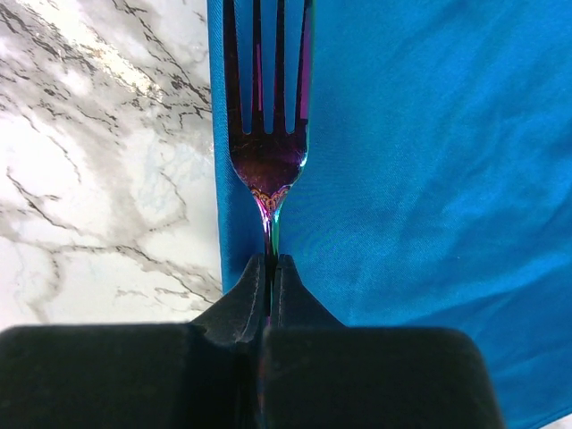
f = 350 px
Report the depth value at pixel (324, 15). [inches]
approx. 4.4 in

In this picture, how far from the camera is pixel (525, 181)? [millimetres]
approx. 144 mm

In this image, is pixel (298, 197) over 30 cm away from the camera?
no

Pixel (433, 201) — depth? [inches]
approx. 5.8 in

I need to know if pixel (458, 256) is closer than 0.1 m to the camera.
no

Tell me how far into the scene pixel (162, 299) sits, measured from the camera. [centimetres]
approx. 17.1 cm

